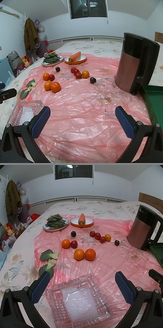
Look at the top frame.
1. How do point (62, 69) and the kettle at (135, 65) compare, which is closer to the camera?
The kettle at (135, 65).
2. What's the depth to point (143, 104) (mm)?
206 mm.
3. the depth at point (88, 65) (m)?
0.480 m.
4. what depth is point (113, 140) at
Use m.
0.131 m.
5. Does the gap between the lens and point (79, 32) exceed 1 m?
Yes.
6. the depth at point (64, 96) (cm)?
27.8 cm.
